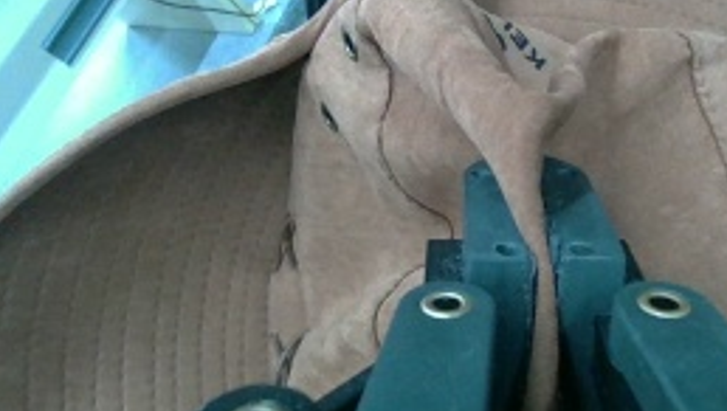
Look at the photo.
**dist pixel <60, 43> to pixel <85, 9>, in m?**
0.09

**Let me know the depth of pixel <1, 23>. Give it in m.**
1.25

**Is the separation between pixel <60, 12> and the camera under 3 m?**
Yep

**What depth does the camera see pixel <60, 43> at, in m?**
1.35

